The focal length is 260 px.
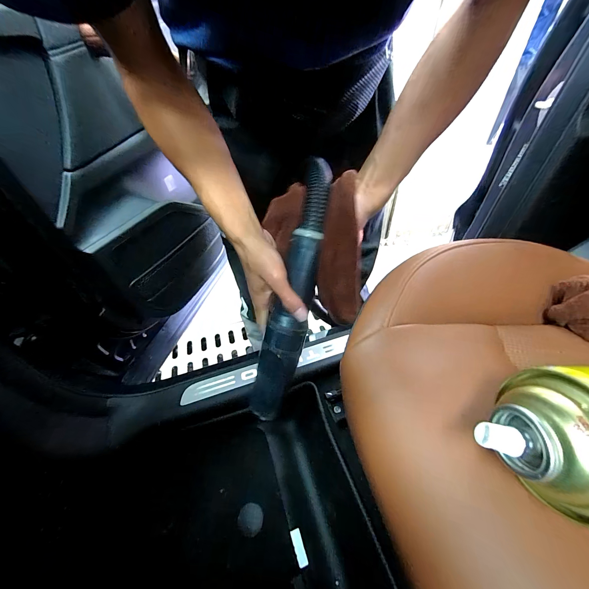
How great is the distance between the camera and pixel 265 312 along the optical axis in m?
0.361

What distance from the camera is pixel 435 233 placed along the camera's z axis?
1.778 m

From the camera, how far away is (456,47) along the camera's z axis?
0.277m

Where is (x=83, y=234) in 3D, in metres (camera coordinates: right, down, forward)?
(-0.314, -0.089, 0.386)

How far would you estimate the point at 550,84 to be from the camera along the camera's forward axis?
0.427 metres

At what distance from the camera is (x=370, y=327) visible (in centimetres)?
23.6

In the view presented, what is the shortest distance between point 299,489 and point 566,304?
45.1cm

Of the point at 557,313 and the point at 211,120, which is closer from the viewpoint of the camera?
the point at 557,313

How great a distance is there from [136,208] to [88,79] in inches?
7.08

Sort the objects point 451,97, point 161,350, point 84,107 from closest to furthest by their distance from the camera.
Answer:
point 451,97
point 84,107
point 161,350

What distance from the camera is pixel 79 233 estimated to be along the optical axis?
15.05 inches

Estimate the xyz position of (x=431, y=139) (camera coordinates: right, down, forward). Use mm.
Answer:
(170, -193, 323)

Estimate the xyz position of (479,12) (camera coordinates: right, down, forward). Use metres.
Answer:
(0.188, -0.286, 0.264)

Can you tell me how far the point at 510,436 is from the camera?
123 millimetres

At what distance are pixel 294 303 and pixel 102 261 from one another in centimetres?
31.7

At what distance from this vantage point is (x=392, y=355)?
0.220 meters

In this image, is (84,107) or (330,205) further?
(84,107)

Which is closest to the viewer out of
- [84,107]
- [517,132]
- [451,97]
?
[451,97]

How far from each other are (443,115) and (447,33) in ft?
0.251

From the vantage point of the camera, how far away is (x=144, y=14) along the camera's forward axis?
0.906 ft

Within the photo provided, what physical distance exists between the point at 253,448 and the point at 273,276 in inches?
13.28

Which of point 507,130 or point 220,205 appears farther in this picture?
point 507,130

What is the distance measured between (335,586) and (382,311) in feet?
1.349
